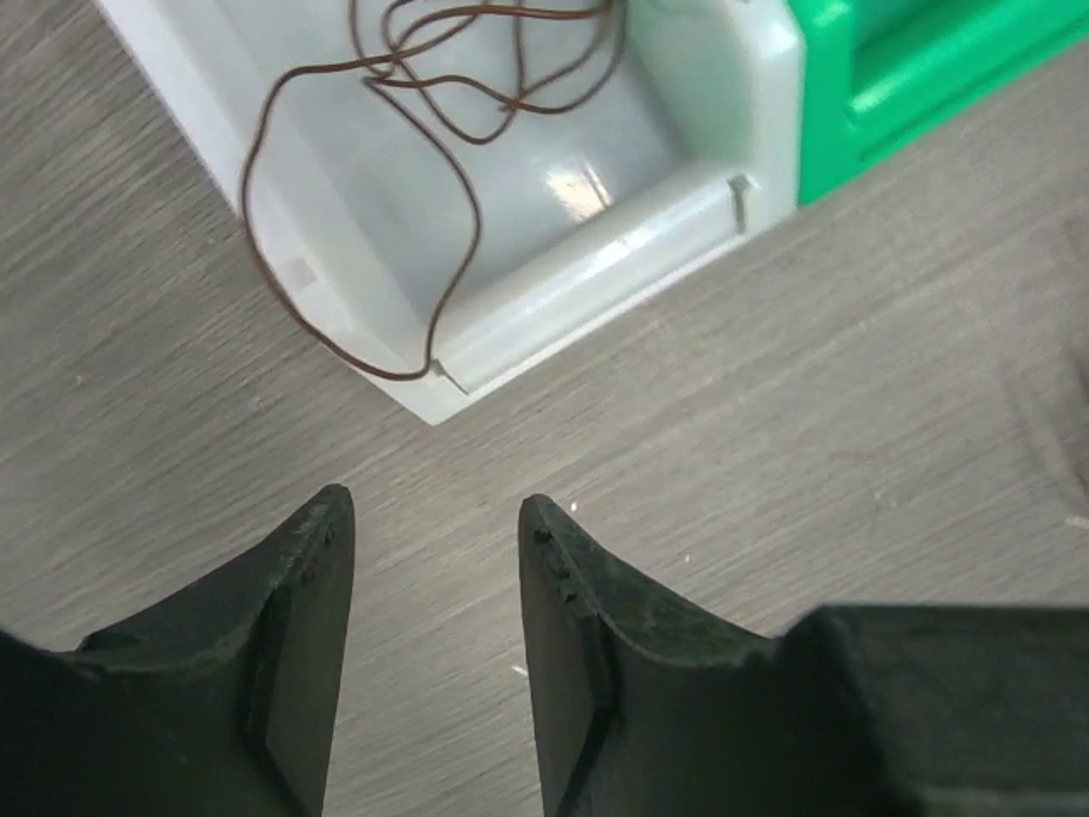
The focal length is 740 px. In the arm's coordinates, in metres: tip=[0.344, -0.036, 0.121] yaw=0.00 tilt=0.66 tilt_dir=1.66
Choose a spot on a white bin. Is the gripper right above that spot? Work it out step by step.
White bin: at (606, 256)
Spot straight below the gripper: (452, 420)
Gap right in the image ≈ 0.042 m
Gap up in the image ≈ 0.048 m
Image right, in the arm's axes = (cos(yaw), sin(yaw)) = (cos(0.00), sin(0.00)) = (1.000, 0.000)
Image up, in the arm's axes = (-sin(yaw), cos(yaw)) = (0.000, 1.000)
Move = gap right × image right + gap up × image up = 0.042 × (1.000, 0.000) + 0.048 × (0.000, 1.000) = (0.042, 0.048) m
Target = tip + move = (0.344, -0.036) + (0.042, 0.048) = (0.386, 0.012) m
Distance to move = √(0.042² + 0.048²) = 0.064 m
Lined up (within 0.02 m)? 0.064 ≥ 0.02, so no
